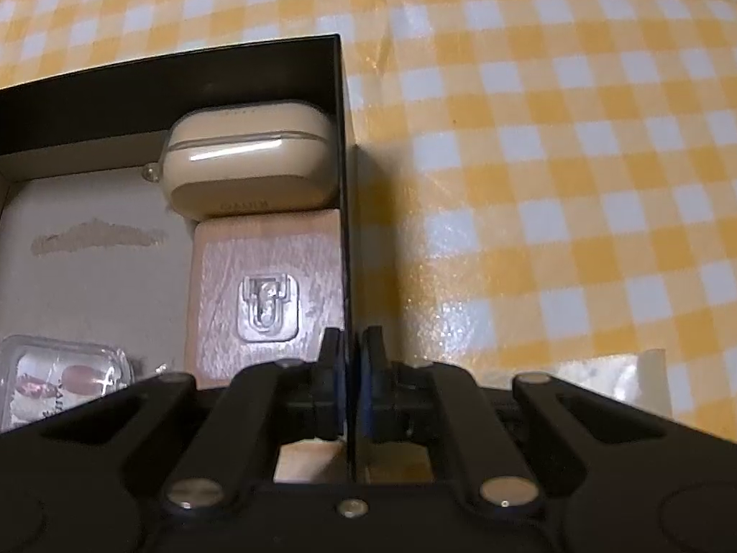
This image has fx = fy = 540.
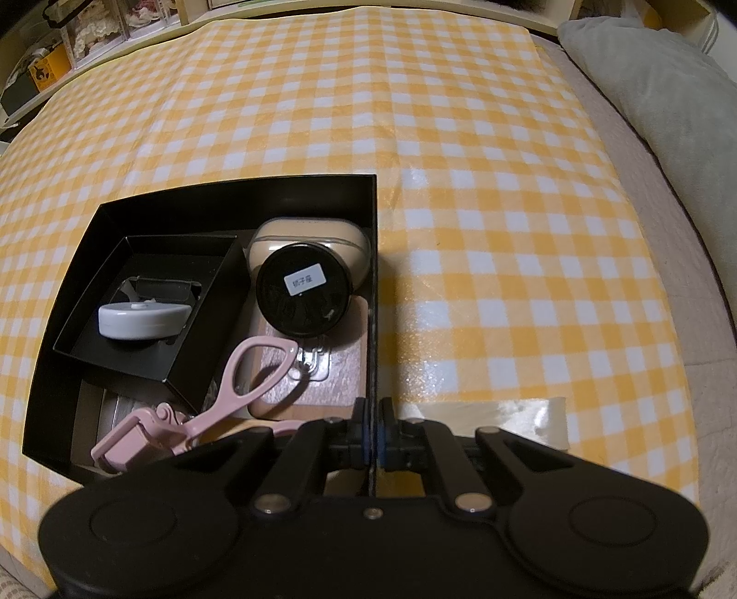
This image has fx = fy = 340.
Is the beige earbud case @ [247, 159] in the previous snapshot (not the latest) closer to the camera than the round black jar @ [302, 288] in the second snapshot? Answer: No.
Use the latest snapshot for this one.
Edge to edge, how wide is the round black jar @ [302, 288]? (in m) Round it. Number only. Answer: 0.05
